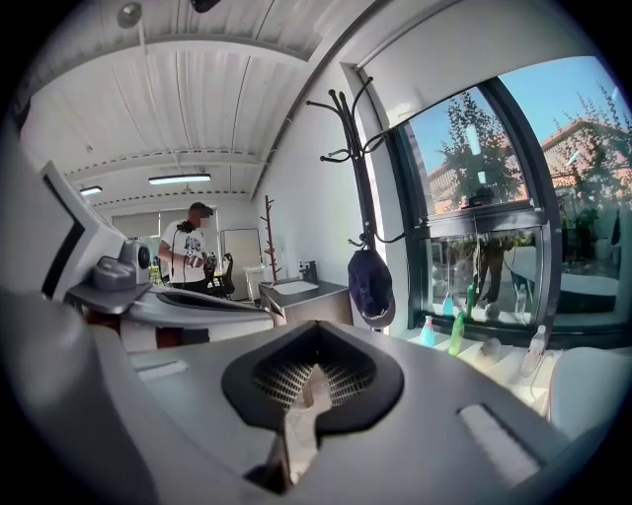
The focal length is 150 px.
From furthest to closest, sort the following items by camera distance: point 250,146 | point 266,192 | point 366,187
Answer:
point 266,192
point 250,146
point 366,187

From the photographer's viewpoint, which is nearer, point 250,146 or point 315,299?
point 315,299

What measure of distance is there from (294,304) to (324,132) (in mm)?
1303

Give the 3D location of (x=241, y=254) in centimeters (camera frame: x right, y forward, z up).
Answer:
(-193.3, 353.2, -13.0)

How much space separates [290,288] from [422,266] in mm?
945

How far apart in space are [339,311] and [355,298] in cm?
52.2

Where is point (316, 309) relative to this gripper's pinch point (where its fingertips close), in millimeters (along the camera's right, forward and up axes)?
(-1, 721, -291)

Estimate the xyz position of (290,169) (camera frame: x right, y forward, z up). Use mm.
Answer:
(-327, 1663, 978)

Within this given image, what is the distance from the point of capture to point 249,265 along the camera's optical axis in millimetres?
3567

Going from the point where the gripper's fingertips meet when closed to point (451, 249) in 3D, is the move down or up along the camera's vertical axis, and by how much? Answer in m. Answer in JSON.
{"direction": "up", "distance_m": 0.058}

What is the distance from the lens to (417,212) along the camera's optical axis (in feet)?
2.57

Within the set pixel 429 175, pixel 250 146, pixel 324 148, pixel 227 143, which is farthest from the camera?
pixel 250 146

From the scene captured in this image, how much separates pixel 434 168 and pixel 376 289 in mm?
822

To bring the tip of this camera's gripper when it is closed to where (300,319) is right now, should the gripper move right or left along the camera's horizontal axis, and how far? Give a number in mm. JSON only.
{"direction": "left", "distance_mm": 88}

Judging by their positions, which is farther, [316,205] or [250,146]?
[250,146]

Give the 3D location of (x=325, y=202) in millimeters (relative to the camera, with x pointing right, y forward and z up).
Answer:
(58, 1116, 363)

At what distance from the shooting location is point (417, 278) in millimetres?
845

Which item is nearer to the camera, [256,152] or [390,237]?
[390,237]

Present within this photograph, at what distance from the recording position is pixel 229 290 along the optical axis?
2.74 meters

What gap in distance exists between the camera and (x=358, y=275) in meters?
0.38

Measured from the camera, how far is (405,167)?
0.80 m

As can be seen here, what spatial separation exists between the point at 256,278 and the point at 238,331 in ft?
9.19

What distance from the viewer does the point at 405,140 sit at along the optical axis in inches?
30.41

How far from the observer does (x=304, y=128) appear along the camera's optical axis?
1.32m

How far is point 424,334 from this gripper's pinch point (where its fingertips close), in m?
0.85

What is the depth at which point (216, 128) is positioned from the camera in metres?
1.58

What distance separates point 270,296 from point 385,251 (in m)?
0.76
